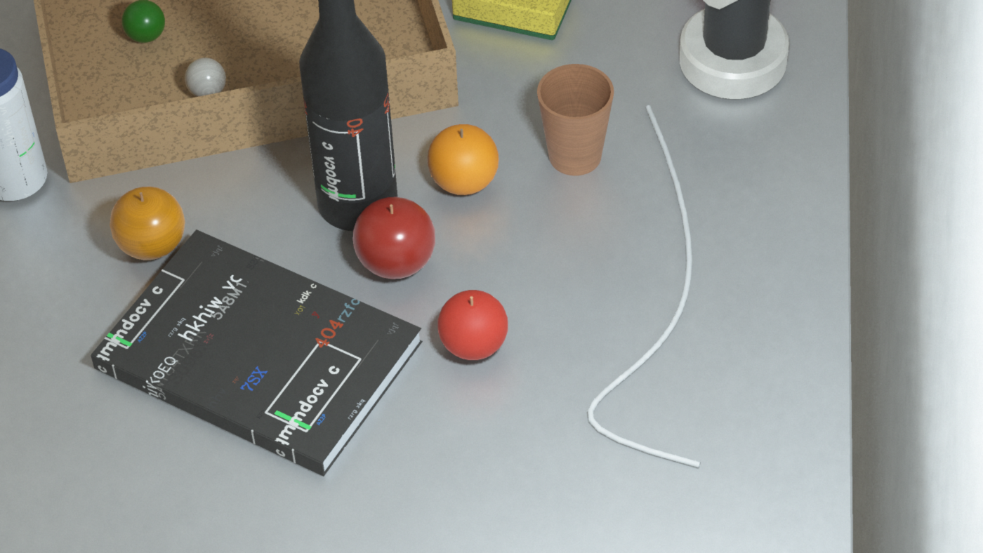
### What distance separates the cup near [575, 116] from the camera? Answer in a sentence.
I'd say 2.15 m.

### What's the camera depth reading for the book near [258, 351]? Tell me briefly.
1.99 m, roughly.

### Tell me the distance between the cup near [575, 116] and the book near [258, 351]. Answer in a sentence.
They're about 0.39 m apart.

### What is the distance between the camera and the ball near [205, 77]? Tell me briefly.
Maybe 2.18 m.

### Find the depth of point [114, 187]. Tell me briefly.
Somewhere near 2.15 m.

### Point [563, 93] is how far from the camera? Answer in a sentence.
The depth is 2.13 m.

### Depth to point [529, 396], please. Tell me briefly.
1.98 m or so.

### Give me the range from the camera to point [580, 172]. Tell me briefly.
Somewhere near 2.14 m.

